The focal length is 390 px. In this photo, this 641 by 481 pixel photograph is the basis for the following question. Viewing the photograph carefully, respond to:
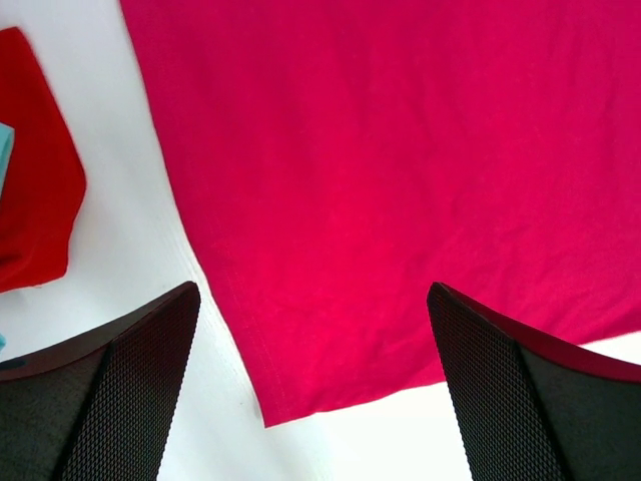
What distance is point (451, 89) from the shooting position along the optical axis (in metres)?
0.271

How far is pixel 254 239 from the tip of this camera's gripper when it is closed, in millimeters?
146

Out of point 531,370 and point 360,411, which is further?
point 360,411

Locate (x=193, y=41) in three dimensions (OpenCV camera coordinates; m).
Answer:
(-0.081, -0.127, 0.246)

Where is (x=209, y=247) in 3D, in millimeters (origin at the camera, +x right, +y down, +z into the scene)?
(-81, 3, 285)

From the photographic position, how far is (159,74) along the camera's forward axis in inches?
9.83

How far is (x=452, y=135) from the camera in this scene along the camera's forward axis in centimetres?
28.0

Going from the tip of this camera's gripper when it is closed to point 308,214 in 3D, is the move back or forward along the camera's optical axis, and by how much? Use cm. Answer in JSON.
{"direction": "forward", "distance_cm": 13.6}

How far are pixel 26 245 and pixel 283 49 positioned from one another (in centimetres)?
19.8

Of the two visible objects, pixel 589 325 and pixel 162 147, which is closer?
pixel 162 147

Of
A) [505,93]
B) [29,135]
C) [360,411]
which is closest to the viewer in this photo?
[29,135]

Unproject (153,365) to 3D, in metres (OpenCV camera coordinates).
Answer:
(-0.045, 0.033, 0.106)

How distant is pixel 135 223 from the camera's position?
0.275 m

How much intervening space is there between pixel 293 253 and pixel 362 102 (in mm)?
116

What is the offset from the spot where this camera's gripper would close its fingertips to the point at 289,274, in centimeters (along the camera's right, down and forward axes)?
(-2.0, 0.5, 14.7)

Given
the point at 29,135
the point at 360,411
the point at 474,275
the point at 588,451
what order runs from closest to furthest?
the point at 588,451, the point at 29,135, the point at 474,275, the point at 360,411

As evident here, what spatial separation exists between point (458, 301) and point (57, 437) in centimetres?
10.4

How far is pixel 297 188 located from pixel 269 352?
132 millimetres

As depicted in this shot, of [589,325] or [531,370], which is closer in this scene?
[531,370]

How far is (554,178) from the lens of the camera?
29.7 centimetres

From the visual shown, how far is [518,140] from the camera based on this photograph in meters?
0.286

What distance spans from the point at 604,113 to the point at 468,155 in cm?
10.7

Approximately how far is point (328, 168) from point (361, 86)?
2.33 inches

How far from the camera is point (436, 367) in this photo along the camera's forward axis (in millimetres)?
326

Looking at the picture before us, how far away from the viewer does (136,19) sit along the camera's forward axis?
23.9cm

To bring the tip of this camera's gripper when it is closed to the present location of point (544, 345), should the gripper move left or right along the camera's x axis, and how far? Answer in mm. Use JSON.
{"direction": "right", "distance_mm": 52}

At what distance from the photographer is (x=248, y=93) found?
10.17 inches
